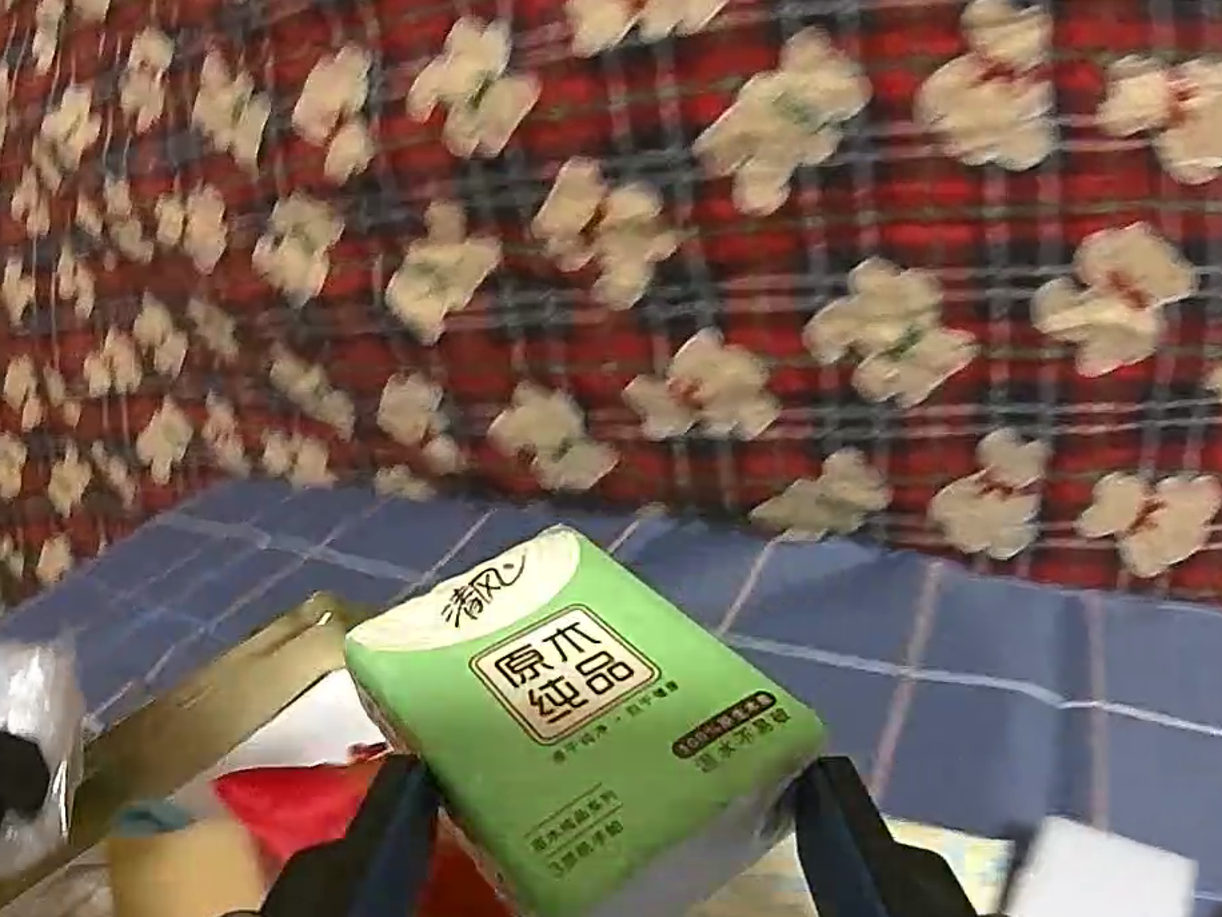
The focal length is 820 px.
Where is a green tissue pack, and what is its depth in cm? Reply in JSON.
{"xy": [590, 725], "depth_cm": 11.3}
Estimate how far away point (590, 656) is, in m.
0.122
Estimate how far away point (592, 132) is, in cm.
35.2
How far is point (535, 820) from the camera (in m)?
0.103
